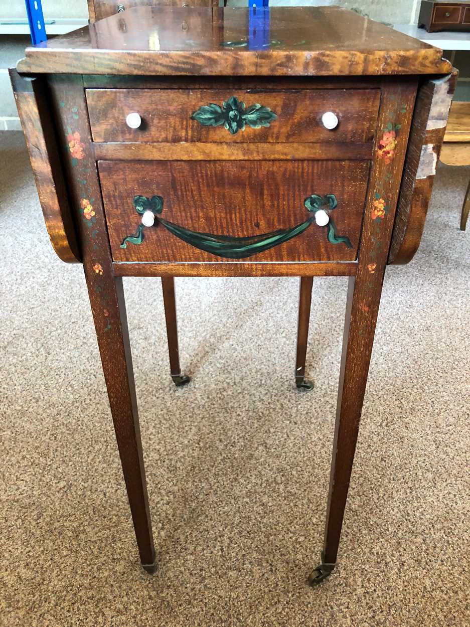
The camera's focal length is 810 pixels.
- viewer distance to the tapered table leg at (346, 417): 45.6 inches
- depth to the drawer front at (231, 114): 36.8 inches
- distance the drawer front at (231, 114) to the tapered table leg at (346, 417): 18.4 inches
